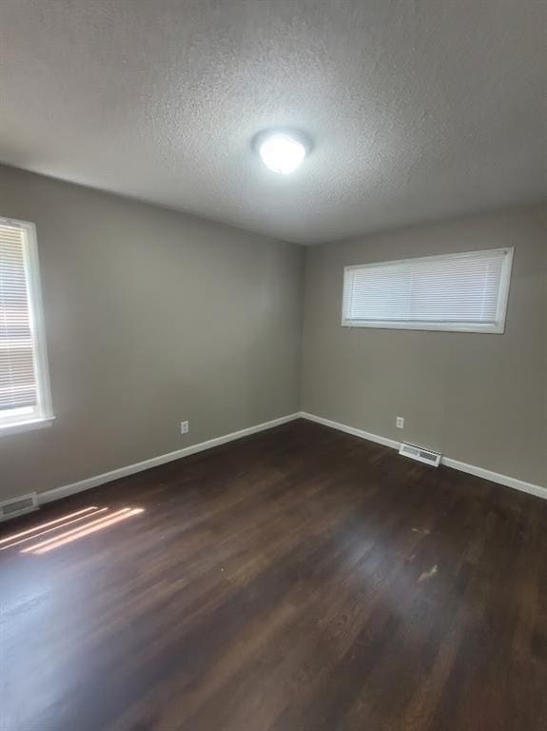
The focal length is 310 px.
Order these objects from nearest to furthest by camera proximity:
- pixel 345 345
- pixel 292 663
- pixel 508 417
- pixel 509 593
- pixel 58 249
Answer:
pixel 292 663 < pixel 509 593 < pixel 58 249 < pixel 508 417 < pixel 345 345

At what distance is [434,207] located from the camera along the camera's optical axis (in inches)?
104

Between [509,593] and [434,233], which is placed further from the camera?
[434,233]

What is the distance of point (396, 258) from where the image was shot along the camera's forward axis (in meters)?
3.35

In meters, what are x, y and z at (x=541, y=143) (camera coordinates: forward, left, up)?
(1.63, -1.43, 1.18)

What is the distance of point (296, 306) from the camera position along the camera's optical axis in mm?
4230

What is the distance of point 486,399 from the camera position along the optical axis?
2.85 meters

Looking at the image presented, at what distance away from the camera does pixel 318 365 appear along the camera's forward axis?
4234 mm

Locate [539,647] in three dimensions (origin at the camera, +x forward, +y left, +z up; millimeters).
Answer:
(1414, -1231, -1303)

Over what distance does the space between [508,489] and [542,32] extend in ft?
9.97

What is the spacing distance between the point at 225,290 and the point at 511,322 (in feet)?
8.96

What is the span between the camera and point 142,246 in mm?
2693

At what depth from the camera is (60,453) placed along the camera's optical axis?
2.42 m

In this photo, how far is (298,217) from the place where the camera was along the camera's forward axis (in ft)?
9.79

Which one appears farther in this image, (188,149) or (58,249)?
(58,249)

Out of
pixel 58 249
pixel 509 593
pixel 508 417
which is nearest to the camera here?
pixel 509 593

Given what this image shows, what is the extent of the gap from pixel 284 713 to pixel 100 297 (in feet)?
8.93

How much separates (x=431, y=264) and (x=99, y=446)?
358 centimetres

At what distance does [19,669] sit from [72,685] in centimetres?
26

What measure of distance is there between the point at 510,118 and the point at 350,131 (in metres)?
0.73

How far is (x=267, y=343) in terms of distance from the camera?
3.92 meters

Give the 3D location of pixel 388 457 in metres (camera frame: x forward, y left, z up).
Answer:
(3.30, -1.24, -0.99)

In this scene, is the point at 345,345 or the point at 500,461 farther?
the point at 345,345
